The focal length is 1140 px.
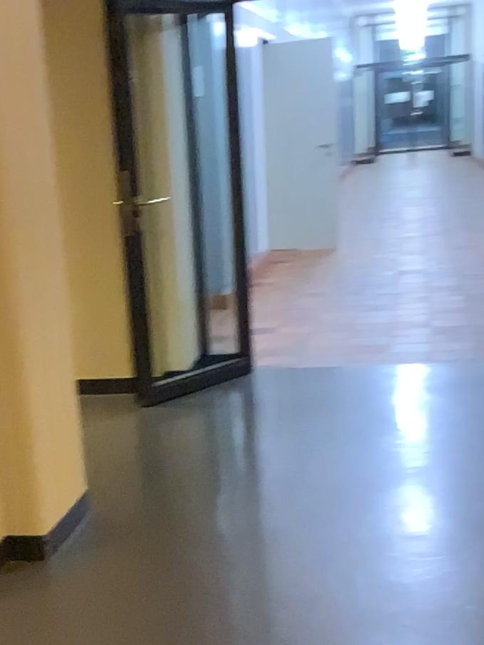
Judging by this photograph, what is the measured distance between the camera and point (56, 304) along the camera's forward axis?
3.95 meters

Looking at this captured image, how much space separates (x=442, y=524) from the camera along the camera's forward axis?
3973mm

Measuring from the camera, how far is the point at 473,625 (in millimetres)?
3173

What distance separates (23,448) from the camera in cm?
377

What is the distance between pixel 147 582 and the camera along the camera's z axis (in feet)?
11.7

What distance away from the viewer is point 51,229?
3.89m
